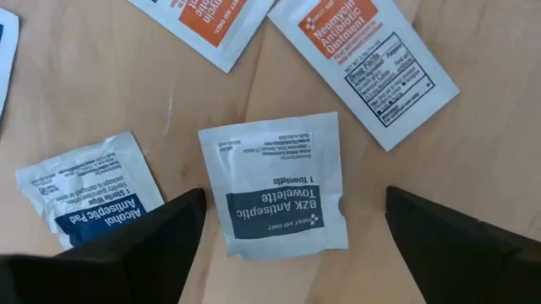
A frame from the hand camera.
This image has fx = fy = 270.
Question: What's the straight-line gap from fingertip to the BZK towelette packet?
Answer: 0.5 inches

